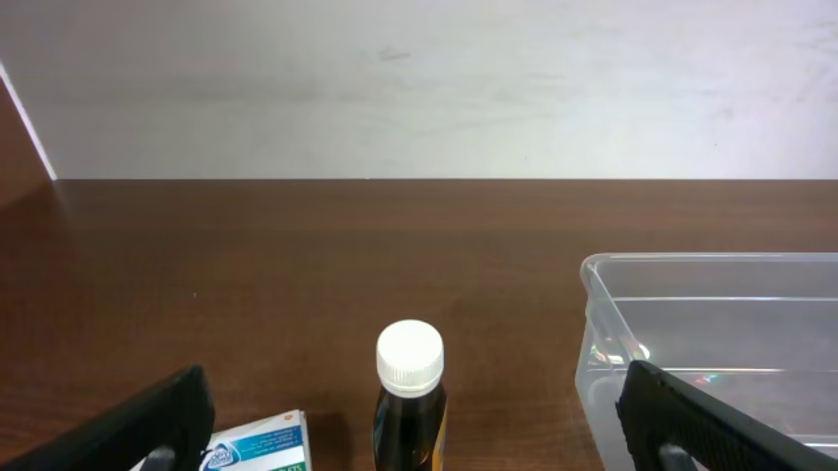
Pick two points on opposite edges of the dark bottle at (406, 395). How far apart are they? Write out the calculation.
Real size ≈ 3.0 cm
Edge pixels: (379, 395), (445, 395)
Size in pixels = 445 − 379 = 66 px
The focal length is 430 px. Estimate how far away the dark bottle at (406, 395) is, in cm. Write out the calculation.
Depth = focal length × real size / size in pixels = 430 × 3.0 / 66 = 19.5 cm
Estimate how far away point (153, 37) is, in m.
0.529
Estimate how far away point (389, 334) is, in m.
0.191
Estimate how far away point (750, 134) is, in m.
0.586
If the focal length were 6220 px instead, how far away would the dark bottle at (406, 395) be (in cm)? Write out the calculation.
Depth = focal length × real size / size in pixels = 6220 × 3.0 / 66 = 282.7 cm
